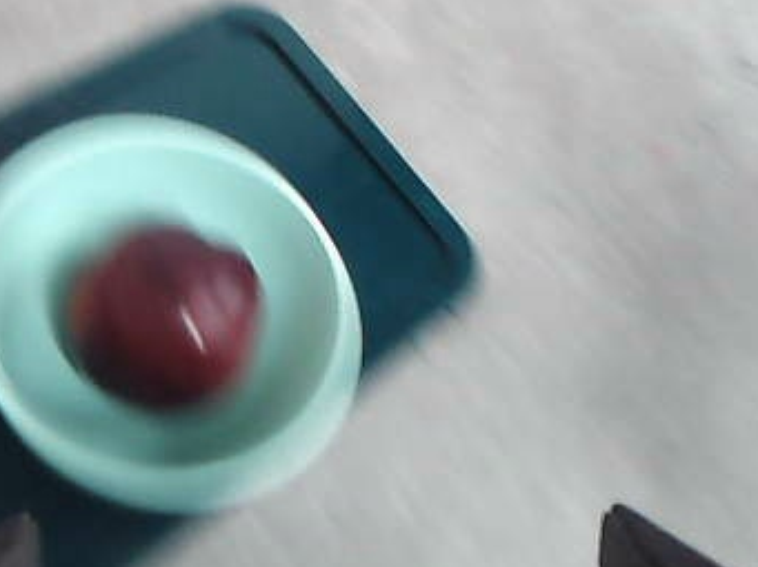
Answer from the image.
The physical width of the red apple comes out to 2.5 in.
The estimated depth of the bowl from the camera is 13.6 in.
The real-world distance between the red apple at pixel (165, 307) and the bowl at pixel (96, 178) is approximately 2.3 in.
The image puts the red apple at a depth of 12.5 in.
